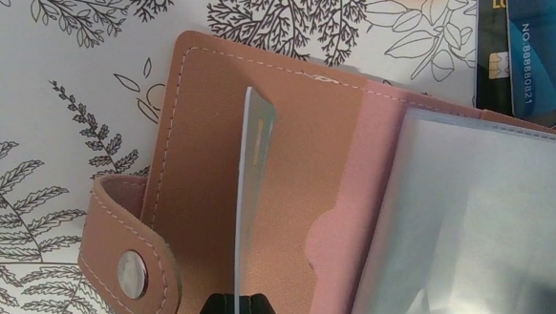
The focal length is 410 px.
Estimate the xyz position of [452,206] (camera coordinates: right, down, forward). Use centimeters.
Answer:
(5.0, 1.5, 12.7)

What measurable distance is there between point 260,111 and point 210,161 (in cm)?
2.0

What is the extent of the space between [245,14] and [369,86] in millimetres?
43

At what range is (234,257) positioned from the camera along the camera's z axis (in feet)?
0.399

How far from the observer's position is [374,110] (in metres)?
0.132

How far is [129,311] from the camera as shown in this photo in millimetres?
78

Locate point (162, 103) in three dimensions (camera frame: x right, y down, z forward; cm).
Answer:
(-3.2, -1.5, 11.3)

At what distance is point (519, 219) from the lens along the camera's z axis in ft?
0.414

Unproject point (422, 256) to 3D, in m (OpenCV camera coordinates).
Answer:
(0.043, 0.030, 0.129)

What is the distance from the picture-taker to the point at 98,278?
0.084 metres

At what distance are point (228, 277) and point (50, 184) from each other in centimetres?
5.7

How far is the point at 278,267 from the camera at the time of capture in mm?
129

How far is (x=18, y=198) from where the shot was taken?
10.4 centimetres

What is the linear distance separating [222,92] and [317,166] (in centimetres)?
3.7

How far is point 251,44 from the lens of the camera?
119mm

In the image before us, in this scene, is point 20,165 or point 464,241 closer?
point 20,165

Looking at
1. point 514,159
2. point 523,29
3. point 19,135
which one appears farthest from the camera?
point 523,29

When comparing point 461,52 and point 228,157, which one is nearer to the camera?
point 228,157

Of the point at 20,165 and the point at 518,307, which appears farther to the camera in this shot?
the point at 518,307

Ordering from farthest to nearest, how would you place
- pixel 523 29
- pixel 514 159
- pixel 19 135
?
pixel 523 29
pixel 514 159
pixel 19 135

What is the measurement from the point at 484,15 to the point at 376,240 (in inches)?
3.18

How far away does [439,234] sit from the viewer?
128 mm
